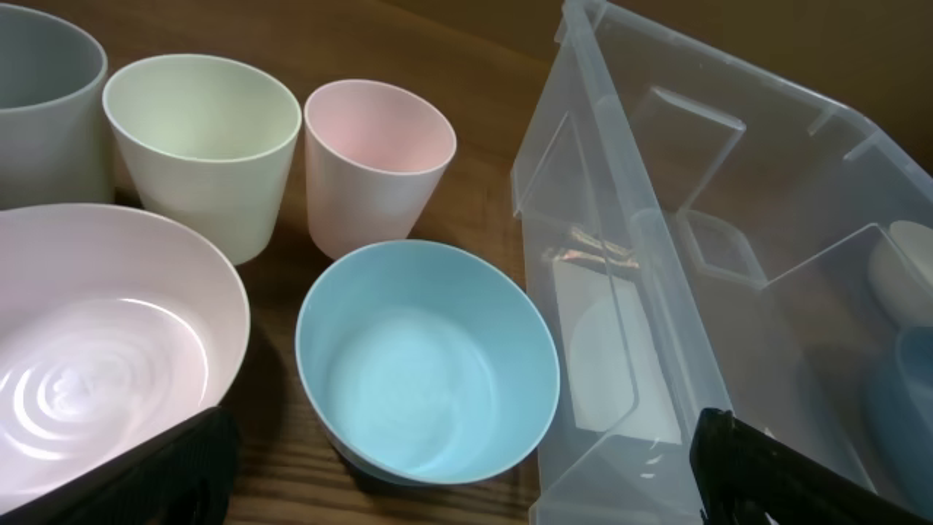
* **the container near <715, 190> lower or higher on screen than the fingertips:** higher
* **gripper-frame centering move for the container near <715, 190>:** 0.223 meters to the right, then 0.056 meters down
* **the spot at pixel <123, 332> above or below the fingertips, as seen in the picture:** above
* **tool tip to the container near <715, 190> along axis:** 0.342 meters
